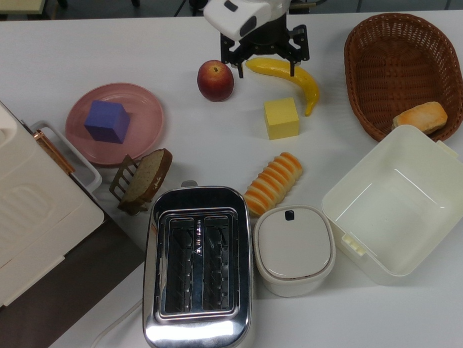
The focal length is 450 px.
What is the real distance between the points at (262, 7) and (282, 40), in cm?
11.8
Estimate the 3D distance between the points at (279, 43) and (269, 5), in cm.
11.8
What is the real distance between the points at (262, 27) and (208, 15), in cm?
8.3
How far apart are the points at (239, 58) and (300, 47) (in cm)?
10.7
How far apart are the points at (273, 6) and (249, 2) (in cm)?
3.6
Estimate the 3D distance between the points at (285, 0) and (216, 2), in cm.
9.6
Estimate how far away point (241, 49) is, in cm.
75.2
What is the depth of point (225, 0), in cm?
61.4
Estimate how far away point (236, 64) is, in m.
0.77
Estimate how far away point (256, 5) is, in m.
0.60
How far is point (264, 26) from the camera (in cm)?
66.0
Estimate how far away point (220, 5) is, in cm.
61.4
